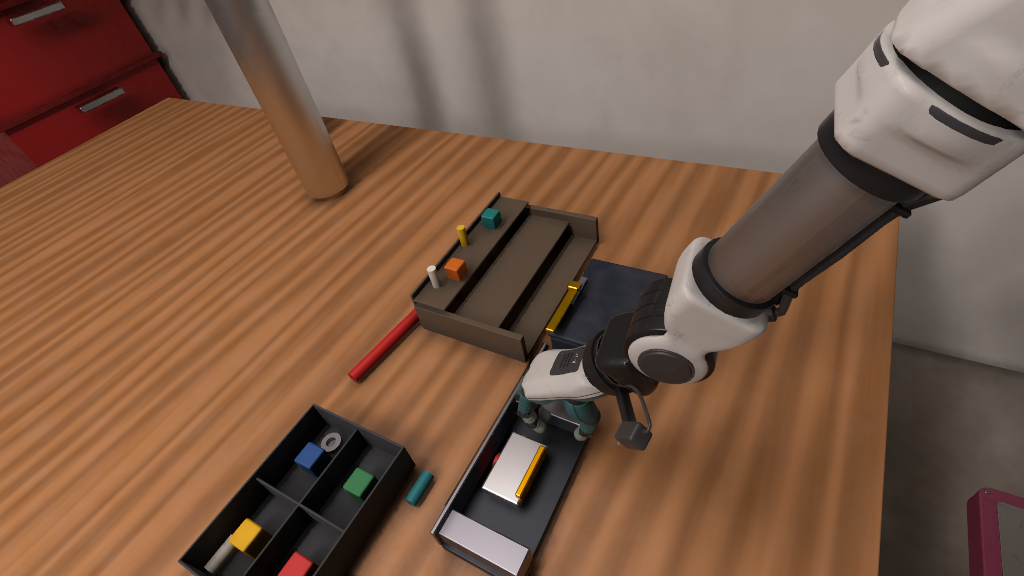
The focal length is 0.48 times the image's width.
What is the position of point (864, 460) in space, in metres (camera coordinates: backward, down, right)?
(-0.575, 0.194, 0.396)

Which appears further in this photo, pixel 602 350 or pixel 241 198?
pixel 241 198

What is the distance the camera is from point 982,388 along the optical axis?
147.9 cm

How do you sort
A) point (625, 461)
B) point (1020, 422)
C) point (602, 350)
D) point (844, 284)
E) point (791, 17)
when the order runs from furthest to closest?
1. point (1020, 422)
2. point (791, 17)
3. point (844, 284)
4. point (625, 461)
5. point (602, 350)

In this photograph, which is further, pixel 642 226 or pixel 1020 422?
pixel 1020 422

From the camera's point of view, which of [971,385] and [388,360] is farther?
[971,385]

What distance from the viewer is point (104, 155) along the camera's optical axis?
155.6 centimetres

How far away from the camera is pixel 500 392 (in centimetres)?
71.8

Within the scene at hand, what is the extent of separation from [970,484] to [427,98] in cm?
198.1

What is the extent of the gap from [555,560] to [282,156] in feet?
3.999

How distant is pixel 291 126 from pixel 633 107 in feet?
3.132

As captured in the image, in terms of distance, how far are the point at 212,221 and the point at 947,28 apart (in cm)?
130.2

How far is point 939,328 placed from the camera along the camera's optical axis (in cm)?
152.1

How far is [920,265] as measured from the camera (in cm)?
141.9

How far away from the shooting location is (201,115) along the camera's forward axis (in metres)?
1.662

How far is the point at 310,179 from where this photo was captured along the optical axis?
111.2cm

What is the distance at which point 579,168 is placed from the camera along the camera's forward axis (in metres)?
1.086

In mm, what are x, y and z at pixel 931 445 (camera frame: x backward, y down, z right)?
(-1390, 428, 1141)

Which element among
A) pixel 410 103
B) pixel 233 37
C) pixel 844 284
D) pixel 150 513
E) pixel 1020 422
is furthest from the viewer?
pixel 410 103

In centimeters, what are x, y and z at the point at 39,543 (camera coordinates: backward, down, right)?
(-66.7, 33.4, -61.7)

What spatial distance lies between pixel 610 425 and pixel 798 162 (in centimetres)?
44.4

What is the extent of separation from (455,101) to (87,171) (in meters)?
1.132

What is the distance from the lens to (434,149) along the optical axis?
124.8cm
